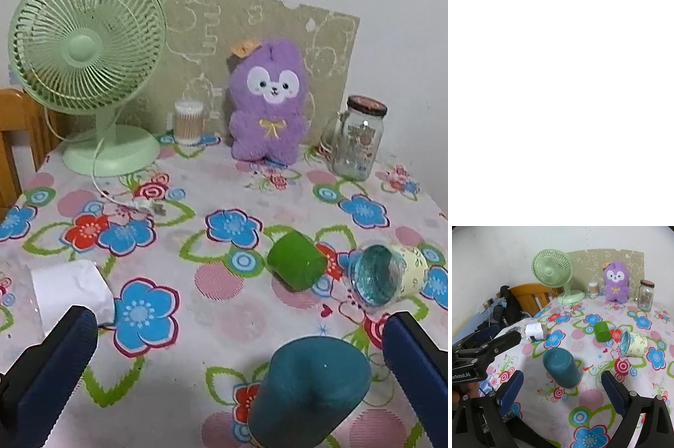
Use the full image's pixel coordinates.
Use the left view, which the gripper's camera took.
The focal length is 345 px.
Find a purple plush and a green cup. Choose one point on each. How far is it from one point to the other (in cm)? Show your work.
Purple plush: at (271, 106), depth ≈ 55.5 cm
Green cup: at (296, 265), depth ≈ 34.7 cm
Difference in the image plane ≈ 23.0 cm
Depth difference = 55.5 - 34.7 = 20.8 cm
Distance = √(difference in the image plane² + depth difference²) = √(23.0² + 20.8²) = 31.0 cm
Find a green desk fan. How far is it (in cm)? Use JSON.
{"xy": [89, 67], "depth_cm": 37.8}
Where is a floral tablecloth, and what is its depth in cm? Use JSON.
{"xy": [178, 407], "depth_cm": 24.7}
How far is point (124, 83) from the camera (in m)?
0.419
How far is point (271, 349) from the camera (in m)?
0.305
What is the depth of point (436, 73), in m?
0.625
